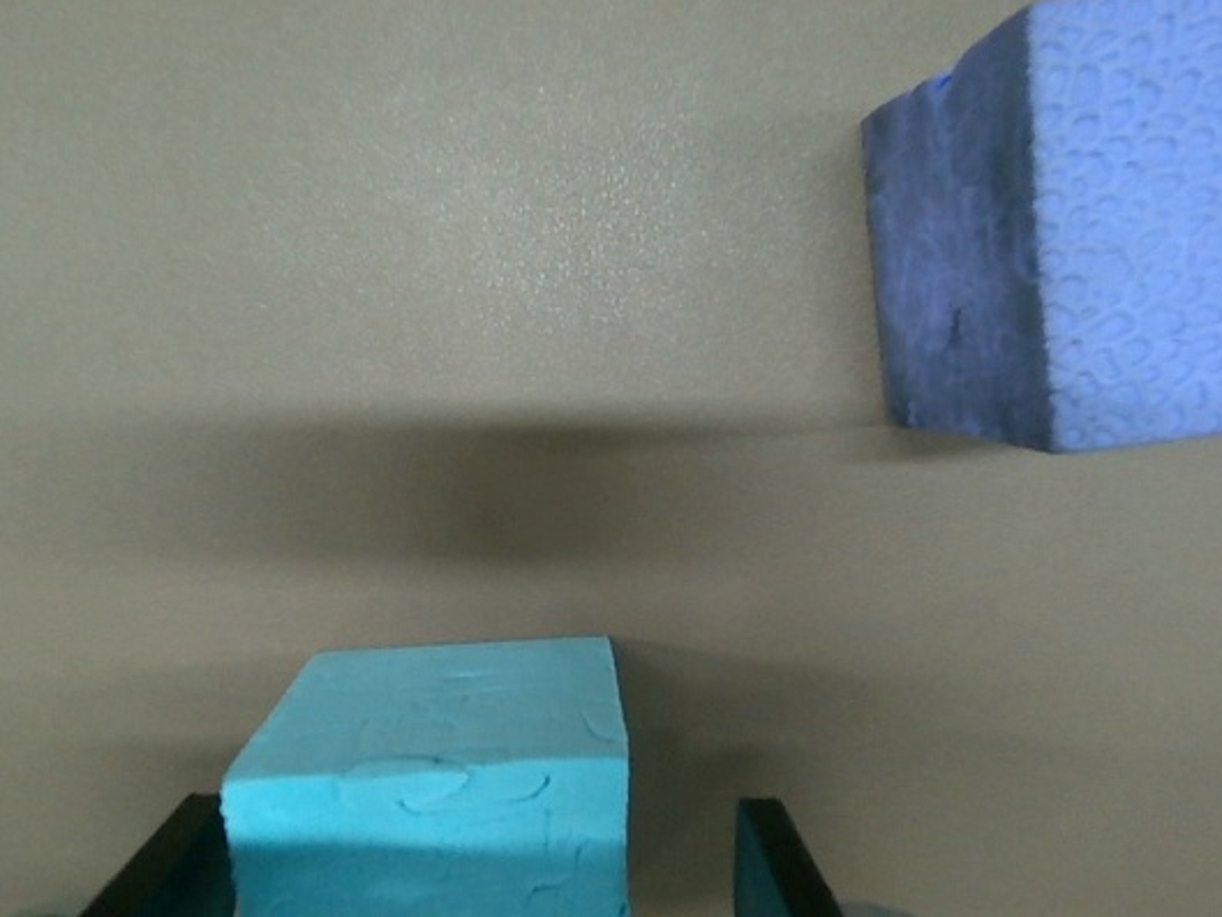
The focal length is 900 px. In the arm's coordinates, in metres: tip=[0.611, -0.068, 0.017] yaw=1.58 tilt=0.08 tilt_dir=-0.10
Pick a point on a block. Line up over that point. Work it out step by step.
Block: pixel (1073, 185)
Where the gripper would land: (487, 821)
Gap right in the picture ≈ 0.082 m
Gap up in the picture ≈ 0.106 m
Picture right, in the arm's axes = (cos(yaw), sin(yaw)) = (cos(1.58), sin(1.58)) = (-0.009, 1.000)
Picture up, in the arm's axes = (-sin(yaw), cos(yaw)) = (-1.000, -0.009)
Move = gap right · picture right + gap up · picture up = 0.082 · (-0.009, 1.000) + 0.106 · (-1.000, -0.009) = (-0.107, 0.081) m
New position = tip + move = (0.611, -0.068) + (-0.107, 0.081) = (0.504, 0.013) m
Length of the move = √((-0.107)² + 0.081²) = 0.134 m
Already lined up (within 0.02 m)? 0.134 ≥ 0.02, so no
